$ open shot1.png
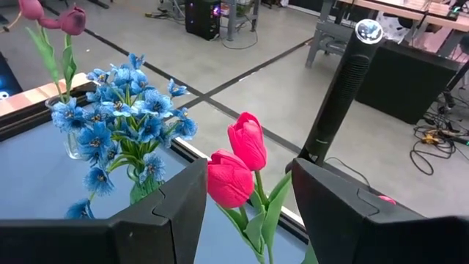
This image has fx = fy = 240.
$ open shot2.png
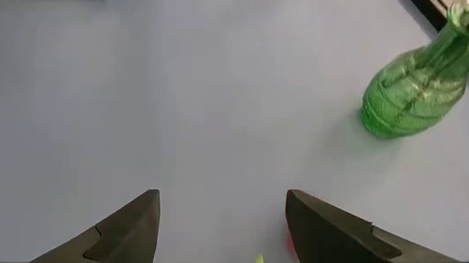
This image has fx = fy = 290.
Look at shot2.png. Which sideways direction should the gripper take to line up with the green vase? Right
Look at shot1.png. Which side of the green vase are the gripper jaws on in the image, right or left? Right
